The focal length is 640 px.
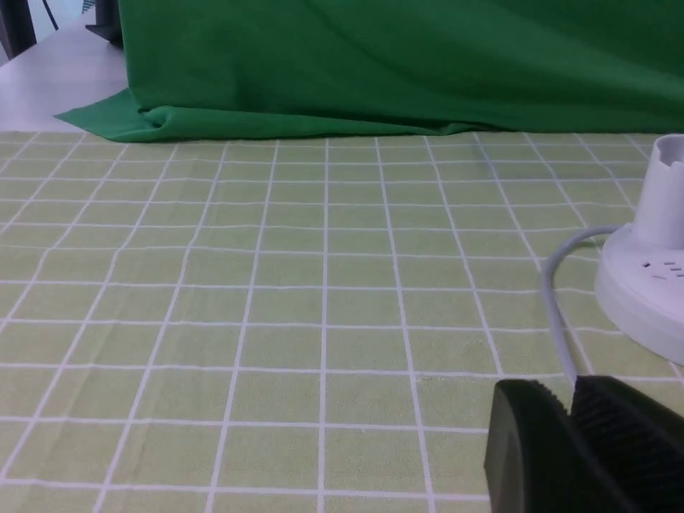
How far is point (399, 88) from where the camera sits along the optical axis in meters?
0.645

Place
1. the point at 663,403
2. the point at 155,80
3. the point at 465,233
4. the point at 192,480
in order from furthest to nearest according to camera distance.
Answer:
the point at 155,80 > the point at 465,233 > the point at 663,403 > the point at 192,480

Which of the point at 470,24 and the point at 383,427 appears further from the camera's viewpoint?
the point at 470,24

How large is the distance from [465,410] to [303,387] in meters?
0.089

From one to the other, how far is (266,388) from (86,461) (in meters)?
0.099

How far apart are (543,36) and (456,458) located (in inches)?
17.65

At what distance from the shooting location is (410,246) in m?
0.480

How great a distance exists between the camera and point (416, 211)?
525 mm

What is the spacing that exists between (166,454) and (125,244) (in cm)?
21.8

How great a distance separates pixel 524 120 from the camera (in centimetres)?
64.8

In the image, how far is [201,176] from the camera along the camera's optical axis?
58.8cm

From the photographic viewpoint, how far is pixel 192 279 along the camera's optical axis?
0.450 metres

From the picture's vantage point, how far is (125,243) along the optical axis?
49.2 cm

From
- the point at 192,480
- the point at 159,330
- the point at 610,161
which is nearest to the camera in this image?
the point at 192,480

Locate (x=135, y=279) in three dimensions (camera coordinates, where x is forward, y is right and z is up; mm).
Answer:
(451, -147, -16)

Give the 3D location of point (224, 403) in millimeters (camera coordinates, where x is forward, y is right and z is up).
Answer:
(350, -65, -81)

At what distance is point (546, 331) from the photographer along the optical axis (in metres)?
0.396

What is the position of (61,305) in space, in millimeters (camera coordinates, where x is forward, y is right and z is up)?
(428, -189, -33)

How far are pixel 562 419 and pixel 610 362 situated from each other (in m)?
0.298

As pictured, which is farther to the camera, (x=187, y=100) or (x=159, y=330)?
(x=187, y=100)

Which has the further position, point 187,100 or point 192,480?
point 187,100

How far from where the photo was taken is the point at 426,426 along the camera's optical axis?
33.5 centimetres

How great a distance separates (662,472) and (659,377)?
11.91 inches
